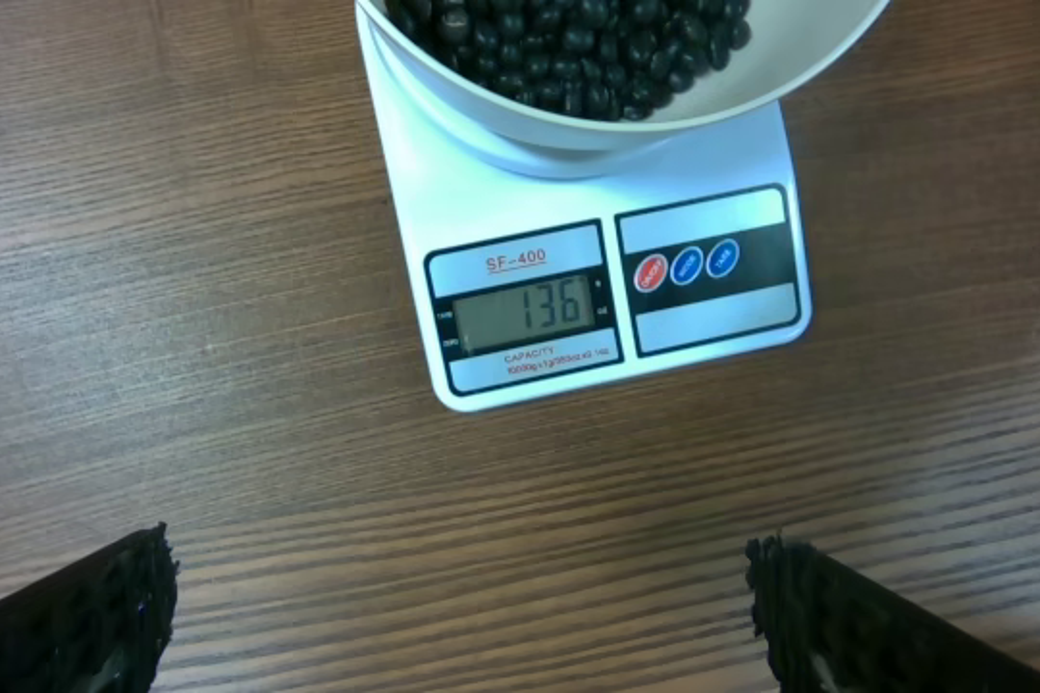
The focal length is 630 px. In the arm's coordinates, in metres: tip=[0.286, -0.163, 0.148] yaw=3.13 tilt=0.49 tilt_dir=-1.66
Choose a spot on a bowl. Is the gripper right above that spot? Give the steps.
Bowl: at (806, 29)
Where the gripper would land: (460, 442)
Offset right in the picture ≈ 0.097 m
Offset up in the picture ≈ 0.130 m
Picture right, in the arm's axes = (cos(yaw), sin(yaw)) = (cos(3.13), sin(3.13)) = (-1.000, 0.012)
Picture up, in the arm's axes = (-sin(yaw), cos(yaw)) = (-0.012, -1.000)
Move = offset right * picture right + offset up * picture up = 0.097 * (-1.000, 0.012) + 0.130 * (-0.012, -1.000) = (-0.099, -0.129) m
New position = tip + move = (0.286, -0.163) + (-0.099, -0.129) = (0.187, -0.292) m
Distance to move = sqrt((-0.099)^2 + (-0.129)^2) = 0.163 m
Lined up (within 0.02 m)? 0.163 >= 0.02, so no
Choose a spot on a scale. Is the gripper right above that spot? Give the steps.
Scale: at (607, 266)
Where the gripper would land: (460, 442)
Offset right in the picture ≈ 0.054 m
Offset up in the picture ≈ 0.069 m
Picture right, in the arm's axes = (cos(yaw), sin(yaw)) = (cos(3.13), sin(3.13)) = (-1.000, 0.012)
Picture up, in the arm's axes = (-sin(yaw), cos(yaw)) = (-0.012, -1.000)
Move = offset right * picture right + offset up * picture up = 0.054 * (-1.000, 0.012) + 0.069 * (-0.012, -1.000) = (-0.055, -0.068) m
New position = tip + move = (0.286, -0.163) + (-0.055, -0.068) = (0.231, -0.231) m
Distance to move = sqrt((-0.055)^2 + (-0.068)^2) = 0.087 m
Lined up (within 0.02 m)? 0.087 >= 0.02, so no
